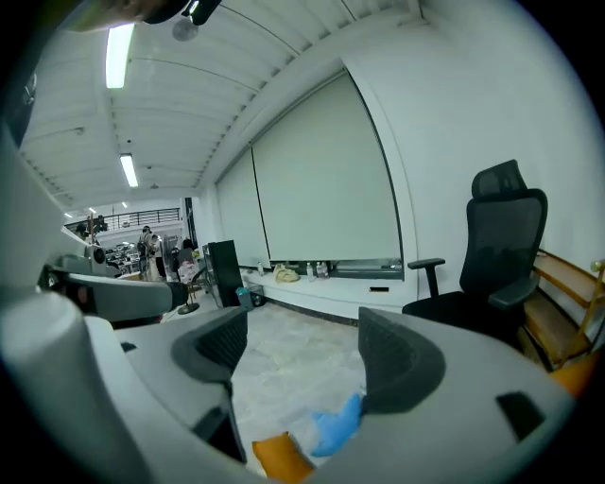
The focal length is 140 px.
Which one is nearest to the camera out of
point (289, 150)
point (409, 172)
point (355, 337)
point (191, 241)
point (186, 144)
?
point (409, 172)

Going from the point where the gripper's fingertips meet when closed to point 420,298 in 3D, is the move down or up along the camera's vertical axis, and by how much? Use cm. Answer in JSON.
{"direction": "down", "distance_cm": 37.0}

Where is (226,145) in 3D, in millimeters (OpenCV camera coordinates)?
(-1318, -1657, 2104)

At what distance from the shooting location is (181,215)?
627.7 centimetres

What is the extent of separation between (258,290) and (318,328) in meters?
1.11

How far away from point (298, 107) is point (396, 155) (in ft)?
4.46

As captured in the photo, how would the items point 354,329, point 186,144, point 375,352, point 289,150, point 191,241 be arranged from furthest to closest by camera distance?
point 191,241, point 186,144, point 289,150, point 354,329, point 375,352

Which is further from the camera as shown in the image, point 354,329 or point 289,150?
point 289,150

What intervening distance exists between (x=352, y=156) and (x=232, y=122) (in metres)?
2.04

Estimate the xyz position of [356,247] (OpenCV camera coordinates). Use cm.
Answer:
(50.8, 7.8, 124.7)

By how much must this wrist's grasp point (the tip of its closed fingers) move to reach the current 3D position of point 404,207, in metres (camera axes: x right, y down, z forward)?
(0.687, -0.258, 0.707)

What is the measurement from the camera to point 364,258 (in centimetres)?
121.5

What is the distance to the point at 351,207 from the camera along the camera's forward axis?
4.009 ft

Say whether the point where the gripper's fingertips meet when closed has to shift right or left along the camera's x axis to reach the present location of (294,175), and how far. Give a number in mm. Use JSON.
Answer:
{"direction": "left", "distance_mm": 67}

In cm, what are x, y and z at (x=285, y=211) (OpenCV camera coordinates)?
(-18.4, -33.7, 173.8)

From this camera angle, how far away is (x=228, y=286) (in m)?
1.88

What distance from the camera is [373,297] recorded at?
3.341 feet

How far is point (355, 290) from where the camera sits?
116.6 cm

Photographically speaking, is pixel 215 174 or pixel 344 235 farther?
pixel 215 174

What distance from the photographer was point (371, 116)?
932mm

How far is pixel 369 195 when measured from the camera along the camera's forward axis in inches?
43.44

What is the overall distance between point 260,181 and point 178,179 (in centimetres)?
267.8

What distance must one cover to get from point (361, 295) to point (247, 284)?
74.46 inches

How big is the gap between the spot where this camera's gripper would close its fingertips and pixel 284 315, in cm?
174.9

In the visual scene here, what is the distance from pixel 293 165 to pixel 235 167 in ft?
4.99

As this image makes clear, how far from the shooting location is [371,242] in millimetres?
1157

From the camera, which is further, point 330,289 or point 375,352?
point 330,289
